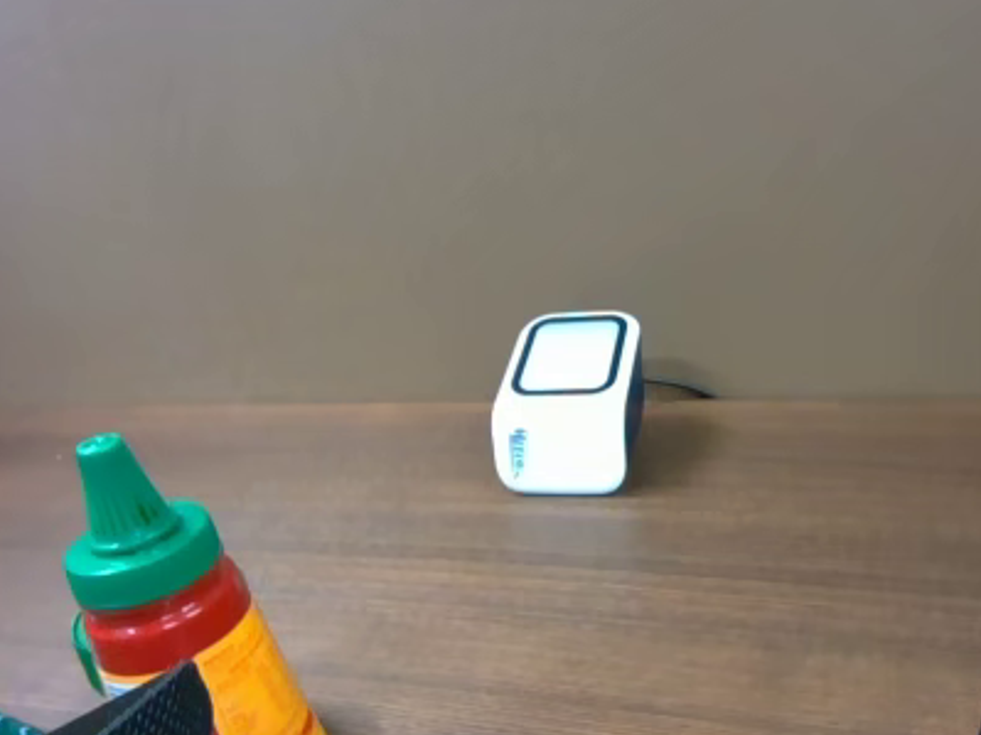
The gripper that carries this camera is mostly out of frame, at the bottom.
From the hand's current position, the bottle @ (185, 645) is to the left.
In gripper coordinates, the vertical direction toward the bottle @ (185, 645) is down.
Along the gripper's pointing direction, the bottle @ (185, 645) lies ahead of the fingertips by 10.3 cm.
